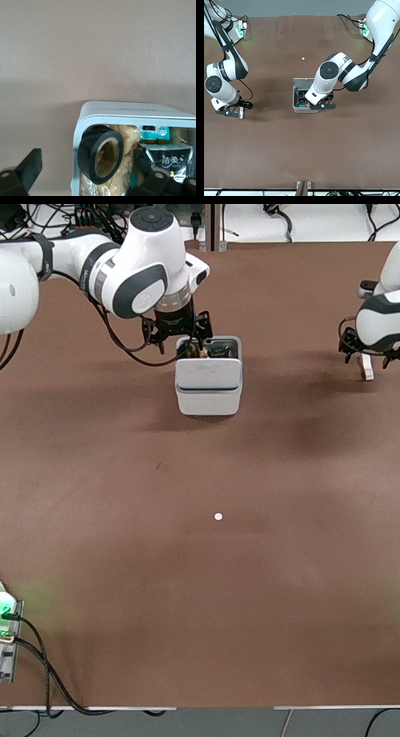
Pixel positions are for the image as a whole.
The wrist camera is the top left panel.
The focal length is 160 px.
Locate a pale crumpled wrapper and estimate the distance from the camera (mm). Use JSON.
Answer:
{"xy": [126, 141], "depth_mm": 175}

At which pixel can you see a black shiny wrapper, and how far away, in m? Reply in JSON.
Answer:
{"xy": [169, 160], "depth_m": 0.161}

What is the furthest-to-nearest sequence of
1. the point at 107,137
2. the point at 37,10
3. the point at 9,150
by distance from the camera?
1. the point at 9,150
2. the point at 37,10
3. the point at 107,137

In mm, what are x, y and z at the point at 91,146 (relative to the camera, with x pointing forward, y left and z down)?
(140, 5, 43)

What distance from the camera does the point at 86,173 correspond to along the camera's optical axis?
144 mm

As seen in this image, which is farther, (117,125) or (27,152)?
(27,152)

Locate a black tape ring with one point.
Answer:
[101,154]

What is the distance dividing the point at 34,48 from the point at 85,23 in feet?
0.294

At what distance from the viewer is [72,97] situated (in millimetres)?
264

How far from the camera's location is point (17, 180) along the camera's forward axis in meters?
0.096

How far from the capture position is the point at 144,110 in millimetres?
196

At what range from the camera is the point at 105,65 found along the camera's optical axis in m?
0.261

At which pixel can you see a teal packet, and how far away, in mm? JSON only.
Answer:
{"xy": [156, 133], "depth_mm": 187}

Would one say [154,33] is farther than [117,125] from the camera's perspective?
Yes

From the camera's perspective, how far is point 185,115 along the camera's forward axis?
172mm

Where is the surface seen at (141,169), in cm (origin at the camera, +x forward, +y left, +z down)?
(12.1, -3.4, 5.5)

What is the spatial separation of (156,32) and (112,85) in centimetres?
11.2

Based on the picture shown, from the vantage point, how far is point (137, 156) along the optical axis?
135 mm

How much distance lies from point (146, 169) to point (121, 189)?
0.087 m

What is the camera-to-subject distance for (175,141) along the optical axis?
7.48 inches

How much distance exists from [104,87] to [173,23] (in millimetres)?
155
